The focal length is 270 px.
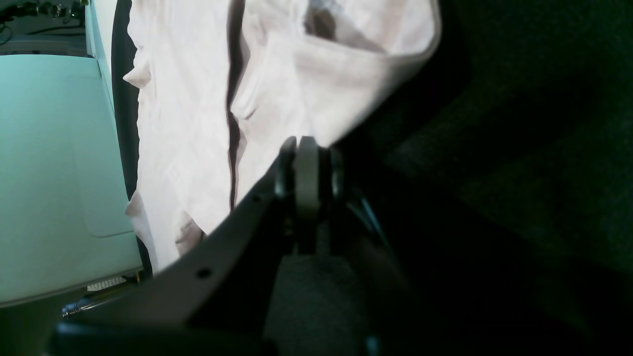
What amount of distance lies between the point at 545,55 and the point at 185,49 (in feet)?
0.876

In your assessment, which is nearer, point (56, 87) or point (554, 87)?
point (554, 87)

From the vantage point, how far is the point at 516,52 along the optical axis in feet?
0.230

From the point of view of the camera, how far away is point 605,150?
0.060m

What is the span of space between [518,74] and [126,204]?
783 mm

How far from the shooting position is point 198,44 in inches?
8.76

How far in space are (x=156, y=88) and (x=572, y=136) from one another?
39.6 cm

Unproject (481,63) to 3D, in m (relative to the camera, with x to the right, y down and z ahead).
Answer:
(0.047, -0.033, 0.077)

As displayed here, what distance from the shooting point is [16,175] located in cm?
56.5

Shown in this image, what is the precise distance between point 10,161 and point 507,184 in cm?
85.8

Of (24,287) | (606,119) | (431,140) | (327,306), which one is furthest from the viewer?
(24,287)

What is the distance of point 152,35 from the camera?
31.9cm

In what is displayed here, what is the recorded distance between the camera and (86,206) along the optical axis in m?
0.616

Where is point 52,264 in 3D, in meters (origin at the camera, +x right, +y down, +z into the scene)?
(-0.555, 0.181, 0.559)

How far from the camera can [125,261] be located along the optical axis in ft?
2.063

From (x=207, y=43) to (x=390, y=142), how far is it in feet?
0.591

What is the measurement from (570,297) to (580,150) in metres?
0.037

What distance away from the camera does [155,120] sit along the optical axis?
360 mm

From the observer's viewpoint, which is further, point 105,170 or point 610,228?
point 105,170

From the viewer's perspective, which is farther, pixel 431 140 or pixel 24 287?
pixel 24 287

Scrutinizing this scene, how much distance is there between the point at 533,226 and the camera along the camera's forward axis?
0.237ft

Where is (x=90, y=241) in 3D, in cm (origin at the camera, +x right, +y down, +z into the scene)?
(-51.0, 14.1, 60.4)

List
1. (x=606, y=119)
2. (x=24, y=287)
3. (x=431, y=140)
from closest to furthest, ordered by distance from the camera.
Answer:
(x=606, y=119), (x=431, y=140), (x=24, y=287)
